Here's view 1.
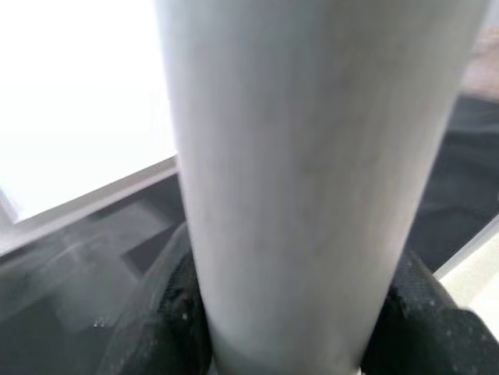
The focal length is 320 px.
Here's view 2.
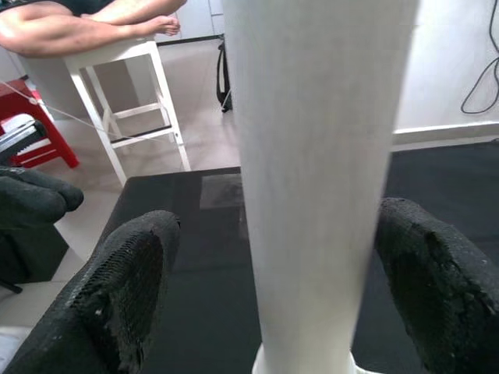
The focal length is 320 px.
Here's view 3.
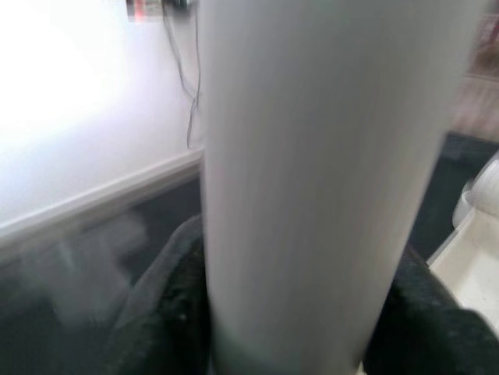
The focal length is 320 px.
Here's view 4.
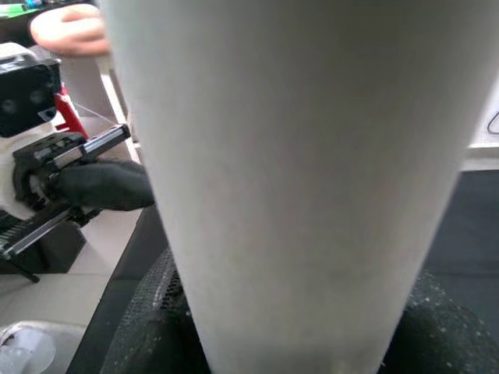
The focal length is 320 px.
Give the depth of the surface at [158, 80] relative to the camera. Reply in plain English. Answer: Estimated at 4.5 centimeters.
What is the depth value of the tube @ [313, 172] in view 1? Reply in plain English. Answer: Depth: 4.6 centimeters.
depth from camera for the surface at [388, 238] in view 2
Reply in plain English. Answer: About 8.3 centimeters.
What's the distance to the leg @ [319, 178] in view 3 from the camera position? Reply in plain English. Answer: Roughly 5.1 centimeters.
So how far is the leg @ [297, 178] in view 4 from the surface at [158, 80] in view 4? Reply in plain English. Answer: Around 2.5 centimeters.
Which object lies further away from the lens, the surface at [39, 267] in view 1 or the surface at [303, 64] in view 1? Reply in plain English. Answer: The surface at [39, 267] in view 1 is deeper.
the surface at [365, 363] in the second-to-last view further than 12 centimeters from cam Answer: no
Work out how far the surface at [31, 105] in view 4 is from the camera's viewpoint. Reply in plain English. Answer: About 19.5 centimeters.
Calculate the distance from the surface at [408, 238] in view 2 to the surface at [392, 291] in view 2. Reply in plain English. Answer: The distance is about 1.8 centimeters.
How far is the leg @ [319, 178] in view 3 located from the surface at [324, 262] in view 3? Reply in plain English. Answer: roughly 1.5 centimeters
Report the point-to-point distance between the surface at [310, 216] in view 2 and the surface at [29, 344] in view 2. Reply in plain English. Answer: Around 5.7 centimeters.
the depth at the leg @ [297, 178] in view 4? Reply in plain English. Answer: It's about 4.7 centimeters away.
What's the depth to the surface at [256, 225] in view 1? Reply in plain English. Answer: 5.2 centimeters.
